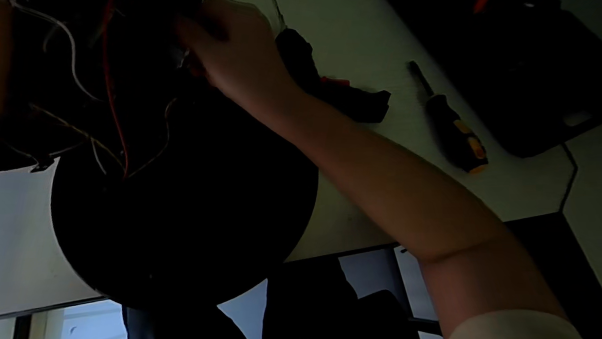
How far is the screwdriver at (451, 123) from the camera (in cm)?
35.9
